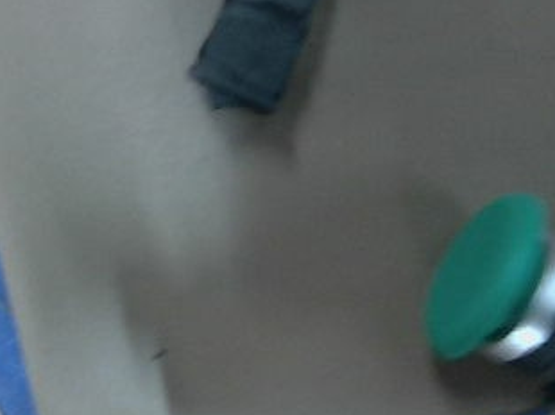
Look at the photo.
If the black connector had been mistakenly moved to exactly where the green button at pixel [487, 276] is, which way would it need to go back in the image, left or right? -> Left
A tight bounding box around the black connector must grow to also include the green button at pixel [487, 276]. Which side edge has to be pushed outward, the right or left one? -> Right
